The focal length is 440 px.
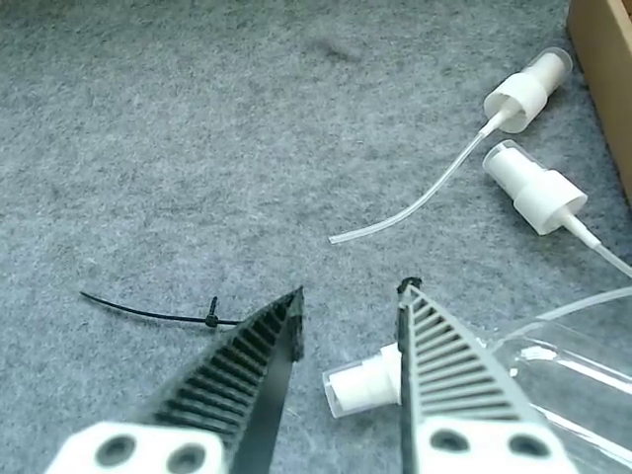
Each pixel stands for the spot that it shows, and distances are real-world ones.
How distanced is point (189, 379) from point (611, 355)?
0.518 feet

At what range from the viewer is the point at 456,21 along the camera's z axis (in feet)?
0.839

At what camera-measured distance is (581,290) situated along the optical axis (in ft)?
0.593

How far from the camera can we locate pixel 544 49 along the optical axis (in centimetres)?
23.5

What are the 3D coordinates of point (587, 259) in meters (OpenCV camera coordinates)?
(0.113, 0.009, 0.185)

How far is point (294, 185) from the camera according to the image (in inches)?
9.06

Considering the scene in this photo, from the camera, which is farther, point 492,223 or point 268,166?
point 268,166

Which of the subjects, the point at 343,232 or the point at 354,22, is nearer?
the point at 343,232

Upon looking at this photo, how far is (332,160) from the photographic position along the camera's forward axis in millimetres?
232

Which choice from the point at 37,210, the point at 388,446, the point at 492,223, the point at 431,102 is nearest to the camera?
the point at 388,446

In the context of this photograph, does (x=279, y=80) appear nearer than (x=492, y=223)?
No

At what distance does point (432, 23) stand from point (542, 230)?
145 mm

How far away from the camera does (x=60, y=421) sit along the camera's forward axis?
0.202m

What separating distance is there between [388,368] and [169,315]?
0.108m

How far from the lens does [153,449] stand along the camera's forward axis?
7.4 centimetres

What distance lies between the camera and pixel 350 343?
190 mm

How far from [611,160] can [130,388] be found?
0.788ft

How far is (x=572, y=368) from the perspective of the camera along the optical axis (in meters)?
0.170

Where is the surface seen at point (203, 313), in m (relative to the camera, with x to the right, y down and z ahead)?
(-0.053, 0.036, 0.210)

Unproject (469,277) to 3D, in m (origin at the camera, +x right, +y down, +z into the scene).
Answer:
(0.066, 0.018, 0.192)

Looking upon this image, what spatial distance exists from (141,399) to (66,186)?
0.138m

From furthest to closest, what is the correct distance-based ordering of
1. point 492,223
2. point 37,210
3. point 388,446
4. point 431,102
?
point 37,210 > point 431,102 > point 492,223 > point 388,446

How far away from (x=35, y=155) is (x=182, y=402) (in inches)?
9.97
